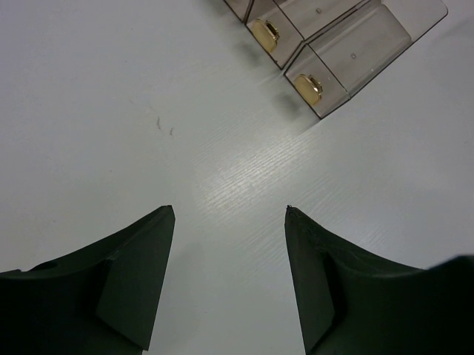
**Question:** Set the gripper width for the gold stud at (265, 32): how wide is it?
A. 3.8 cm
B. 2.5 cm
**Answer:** B. 2.5 cm

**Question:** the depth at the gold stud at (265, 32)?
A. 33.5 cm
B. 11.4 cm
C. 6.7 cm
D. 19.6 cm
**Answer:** A. 33.5 cm

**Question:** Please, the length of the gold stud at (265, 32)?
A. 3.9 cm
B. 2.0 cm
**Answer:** A. 3.9 cm

